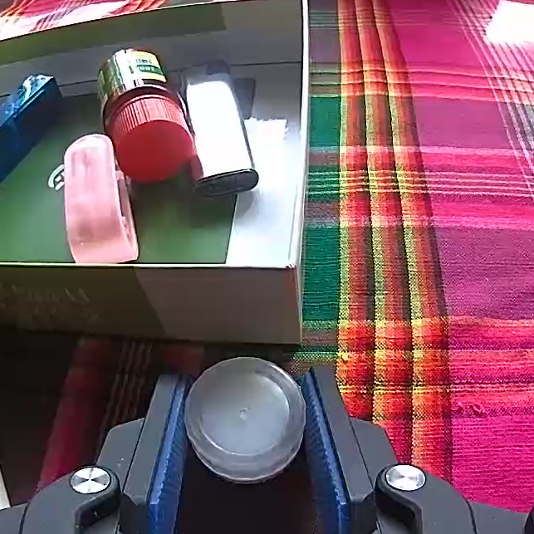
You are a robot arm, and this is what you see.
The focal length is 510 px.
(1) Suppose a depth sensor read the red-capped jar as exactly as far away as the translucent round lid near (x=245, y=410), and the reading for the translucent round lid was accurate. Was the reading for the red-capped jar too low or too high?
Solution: too low
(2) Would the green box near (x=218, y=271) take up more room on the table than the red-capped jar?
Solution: yes
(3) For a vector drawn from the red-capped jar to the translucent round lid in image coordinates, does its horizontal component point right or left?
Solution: right
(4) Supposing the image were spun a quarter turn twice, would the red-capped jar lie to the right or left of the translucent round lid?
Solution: right
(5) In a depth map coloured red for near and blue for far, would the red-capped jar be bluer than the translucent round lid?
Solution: yes
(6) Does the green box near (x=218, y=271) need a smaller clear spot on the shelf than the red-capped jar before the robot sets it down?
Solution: no
